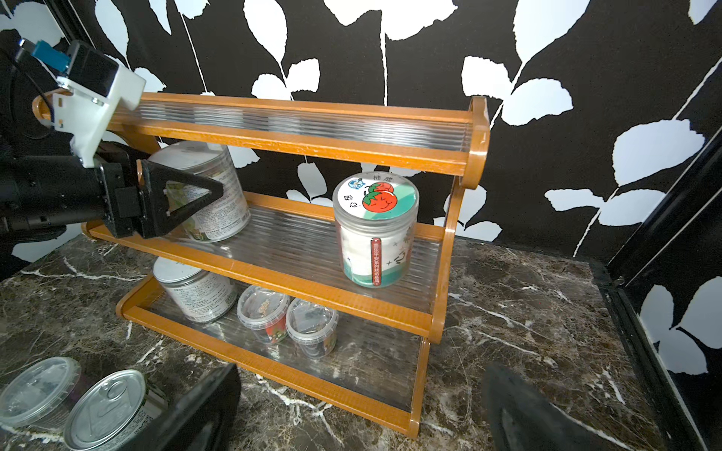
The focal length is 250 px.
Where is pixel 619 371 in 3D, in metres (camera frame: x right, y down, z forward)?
(0.360, 0.179, 0.346)

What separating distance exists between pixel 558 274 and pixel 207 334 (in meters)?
0.621

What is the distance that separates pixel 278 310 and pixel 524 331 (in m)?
0.372

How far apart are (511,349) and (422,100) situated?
40.1 centimetres

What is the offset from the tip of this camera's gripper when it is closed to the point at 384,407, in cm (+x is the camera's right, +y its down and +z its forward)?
(3.2, 14.9, 21.1)

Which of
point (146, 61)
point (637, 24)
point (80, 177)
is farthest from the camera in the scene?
point (146, 61)

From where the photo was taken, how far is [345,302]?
0.255 m

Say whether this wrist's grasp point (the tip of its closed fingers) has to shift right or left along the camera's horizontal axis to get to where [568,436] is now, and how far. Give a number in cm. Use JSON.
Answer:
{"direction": "right", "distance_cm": 5.0}

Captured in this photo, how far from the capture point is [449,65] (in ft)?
1.315

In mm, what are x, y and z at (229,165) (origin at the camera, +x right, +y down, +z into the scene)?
(-163, -78, 321)

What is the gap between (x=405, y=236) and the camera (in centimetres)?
23.7

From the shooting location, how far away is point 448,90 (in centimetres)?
42.2

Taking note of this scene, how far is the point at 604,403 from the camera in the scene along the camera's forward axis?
32.0 cm

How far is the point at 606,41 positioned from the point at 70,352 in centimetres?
88.0

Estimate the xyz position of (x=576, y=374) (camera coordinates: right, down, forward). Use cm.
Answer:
(30.1, 18.2, 34.6)

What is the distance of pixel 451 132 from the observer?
220mm

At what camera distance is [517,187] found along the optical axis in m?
0.478

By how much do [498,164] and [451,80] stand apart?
164 mm

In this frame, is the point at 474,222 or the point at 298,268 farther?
the point at 474,222

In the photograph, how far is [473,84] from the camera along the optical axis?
405 millimetres

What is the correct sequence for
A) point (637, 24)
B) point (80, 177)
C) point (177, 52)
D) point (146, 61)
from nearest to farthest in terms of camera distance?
1. point (80, 177)
2. point (637, 24)
3. point (177, 52)
4. point (146, 61)

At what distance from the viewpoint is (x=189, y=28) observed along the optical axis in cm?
50.1

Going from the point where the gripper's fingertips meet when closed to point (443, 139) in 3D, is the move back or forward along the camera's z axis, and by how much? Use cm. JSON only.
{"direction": "forward", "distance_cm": 11.3}

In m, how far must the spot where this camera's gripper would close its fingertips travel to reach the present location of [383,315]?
0.152

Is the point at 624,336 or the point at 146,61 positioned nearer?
the point at 624,336

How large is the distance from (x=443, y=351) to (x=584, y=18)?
45.4 cm

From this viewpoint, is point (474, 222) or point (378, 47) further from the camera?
point (474, 222)
